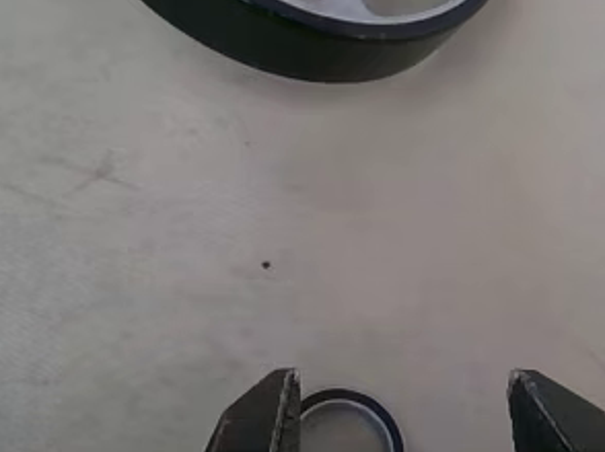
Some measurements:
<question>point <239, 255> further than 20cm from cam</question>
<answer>No.</answer>
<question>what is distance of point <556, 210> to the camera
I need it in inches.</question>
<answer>Estimated at 5.5in.</answer>
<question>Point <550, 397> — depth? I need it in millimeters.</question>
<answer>It's 91mm away.</answer>
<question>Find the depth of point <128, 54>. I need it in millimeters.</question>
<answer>It's roughly 135mm from the lens.</answer>
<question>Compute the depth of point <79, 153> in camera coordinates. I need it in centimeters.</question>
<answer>12.6cm from the camera.</answer>
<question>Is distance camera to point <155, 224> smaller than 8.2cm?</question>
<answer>No.</answer>
